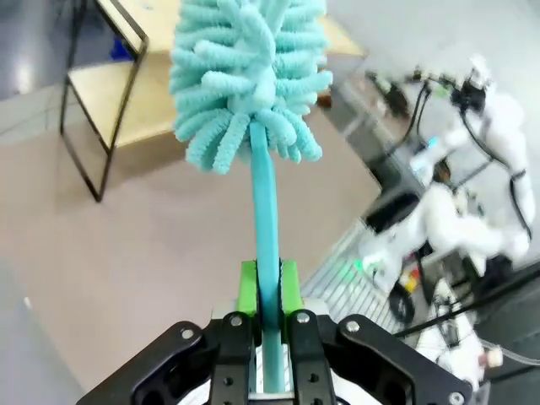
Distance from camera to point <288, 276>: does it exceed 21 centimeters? No.
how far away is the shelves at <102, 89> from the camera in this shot About 46.9 centimeters.
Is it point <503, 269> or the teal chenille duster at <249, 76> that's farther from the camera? Point <503, 269>.
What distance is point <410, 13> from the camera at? About 278.8 centimeters.
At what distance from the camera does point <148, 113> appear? About 50.6 centimeters.
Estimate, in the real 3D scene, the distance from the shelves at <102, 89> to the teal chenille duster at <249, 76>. About 48.8 centimeters.
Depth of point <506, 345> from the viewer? About 227.8 centimeters.
